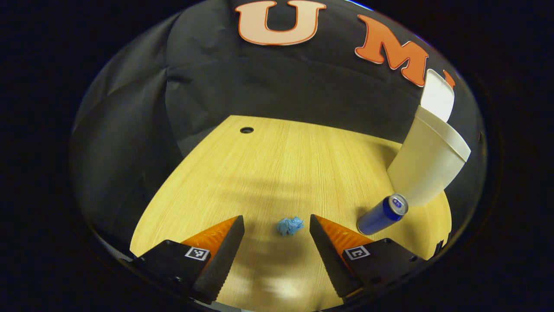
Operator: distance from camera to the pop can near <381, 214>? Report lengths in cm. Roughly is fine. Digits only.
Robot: 15
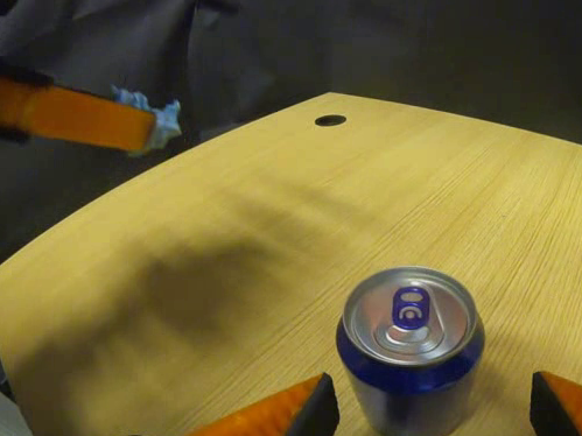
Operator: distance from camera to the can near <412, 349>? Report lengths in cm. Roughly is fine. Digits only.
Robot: 12
